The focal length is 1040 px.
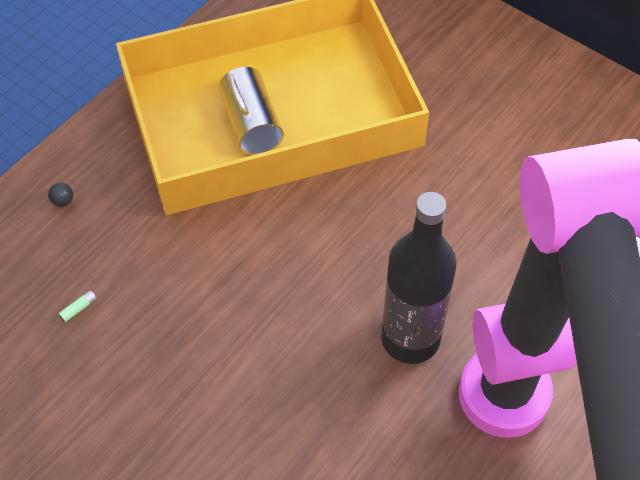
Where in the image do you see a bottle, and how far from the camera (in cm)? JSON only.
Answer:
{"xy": [418, 286], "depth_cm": 114.7}

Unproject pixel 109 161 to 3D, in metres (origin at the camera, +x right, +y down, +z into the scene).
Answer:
(-0.298, -0.111, 1.476)

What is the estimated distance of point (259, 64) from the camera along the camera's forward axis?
1.568 metres

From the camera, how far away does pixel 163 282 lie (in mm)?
1371

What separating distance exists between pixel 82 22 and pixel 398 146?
145.7cm

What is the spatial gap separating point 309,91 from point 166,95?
0.692 feet

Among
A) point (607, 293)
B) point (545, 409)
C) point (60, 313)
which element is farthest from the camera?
point (60, 313)

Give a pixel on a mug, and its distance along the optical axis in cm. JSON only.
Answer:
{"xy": [250, 111], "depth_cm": 143.7}

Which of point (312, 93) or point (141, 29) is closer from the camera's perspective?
point (312, 93)

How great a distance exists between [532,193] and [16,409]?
2.359 ft

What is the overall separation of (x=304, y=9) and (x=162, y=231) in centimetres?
40.7

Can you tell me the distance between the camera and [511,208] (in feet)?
4.697

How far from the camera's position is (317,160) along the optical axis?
1.435m

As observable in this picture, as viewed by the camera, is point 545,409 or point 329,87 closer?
point 545,409

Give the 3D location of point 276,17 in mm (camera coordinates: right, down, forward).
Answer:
(-65, -330, 1548)

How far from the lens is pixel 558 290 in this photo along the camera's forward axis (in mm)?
975

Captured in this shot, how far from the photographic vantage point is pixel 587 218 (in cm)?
84.8

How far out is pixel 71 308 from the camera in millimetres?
1334

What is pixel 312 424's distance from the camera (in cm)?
126.4
